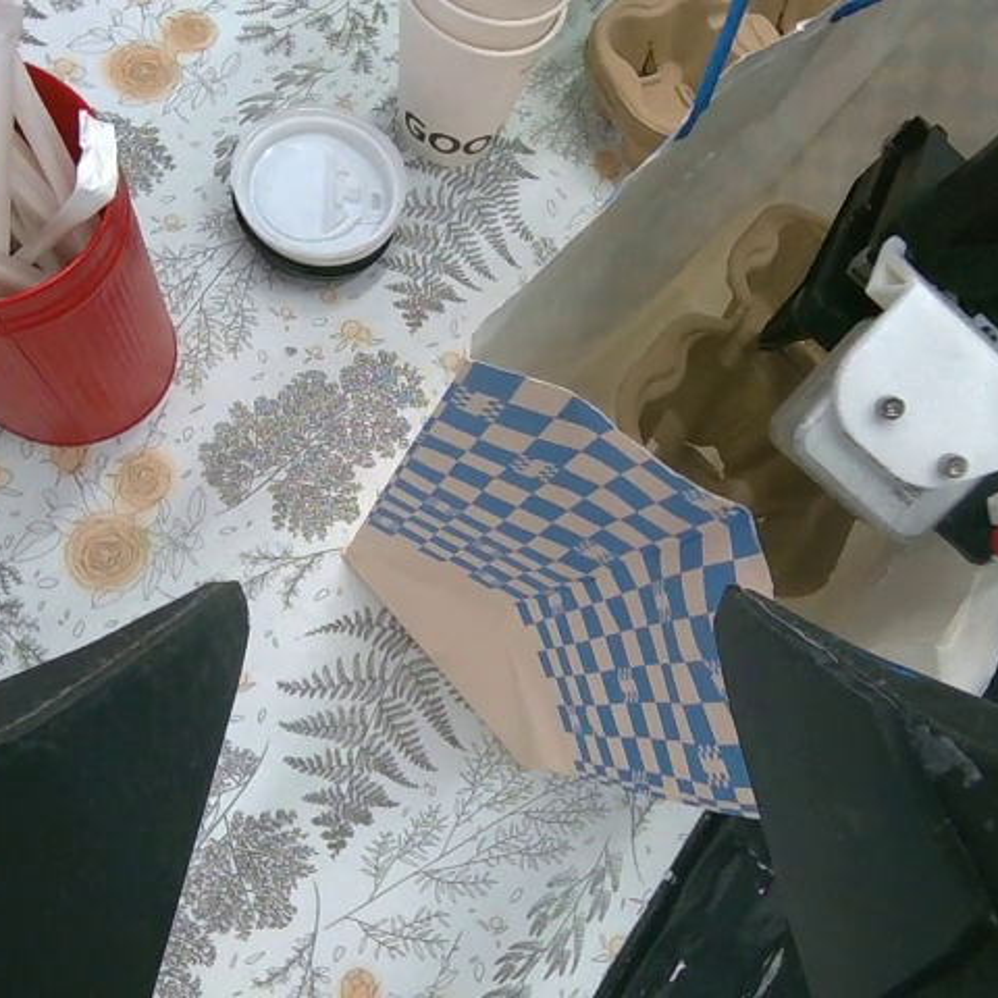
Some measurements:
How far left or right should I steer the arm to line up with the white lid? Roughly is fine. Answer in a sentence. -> The lateral offset of the white lid from the gripper fingertips is 0.10 m left.
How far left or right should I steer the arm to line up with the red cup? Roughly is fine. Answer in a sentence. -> The lateral offset of the red cup from the gripper fingertips is 0.17 m left.
